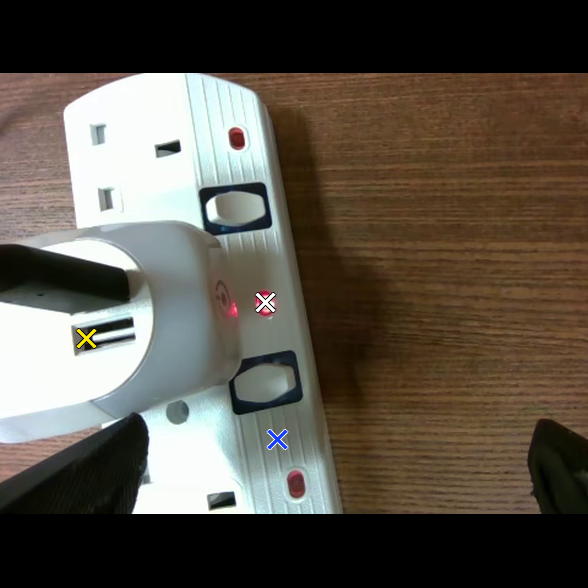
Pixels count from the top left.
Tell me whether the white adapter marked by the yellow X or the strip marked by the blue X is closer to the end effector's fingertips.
The strip.

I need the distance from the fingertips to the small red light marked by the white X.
~4.7 centimetres.

